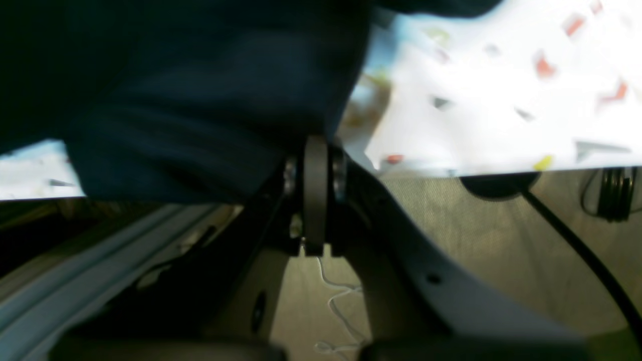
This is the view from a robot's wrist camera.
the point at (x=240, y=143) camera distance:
6 inches
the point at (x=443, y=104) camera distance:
5 inches
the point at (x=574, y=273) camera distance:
36 inches
